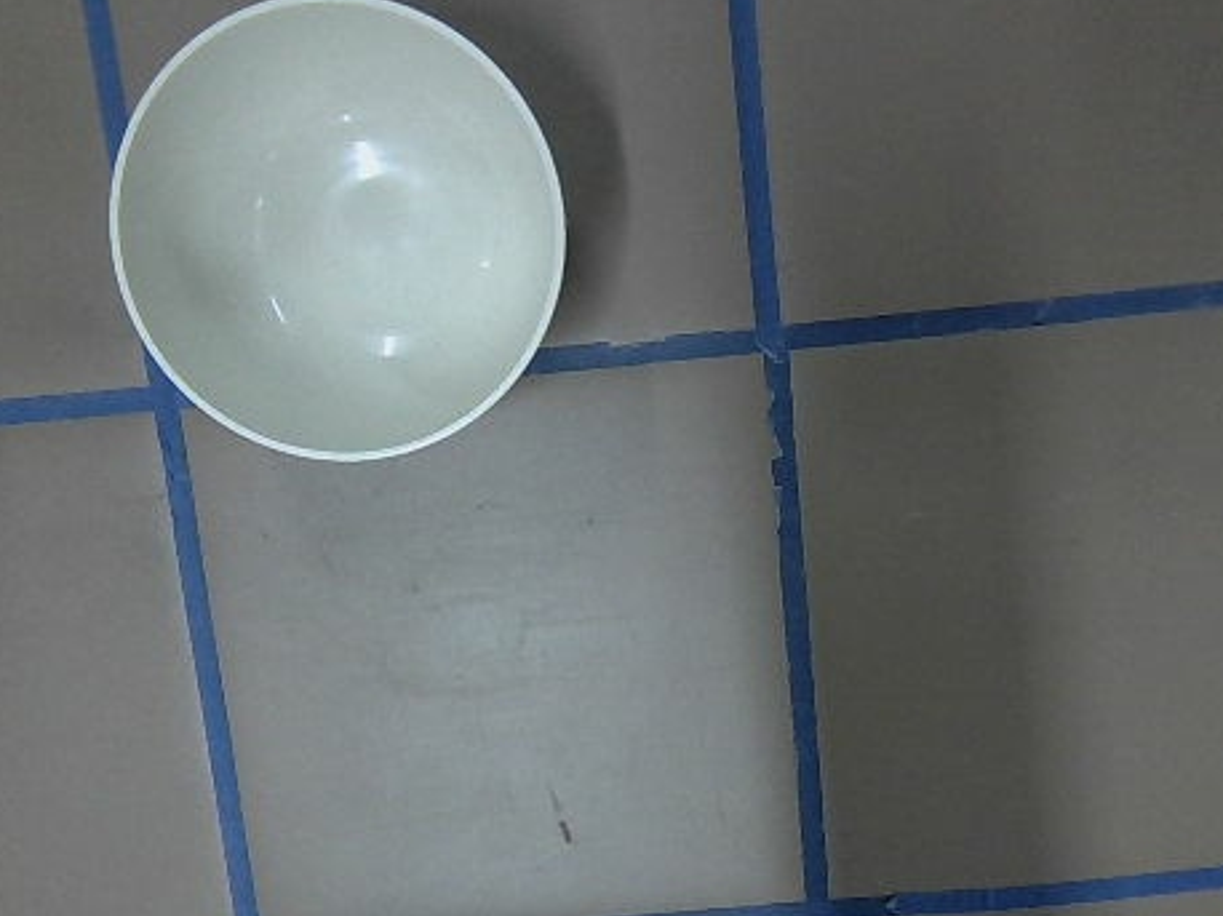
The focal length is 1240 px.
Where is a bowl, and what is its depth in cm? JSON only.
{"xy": [335, 212], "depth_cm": 47.4}
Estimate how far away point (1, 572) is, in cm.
50.2
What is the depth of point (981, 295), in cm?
47.5
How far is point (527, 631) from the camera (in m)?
0.502
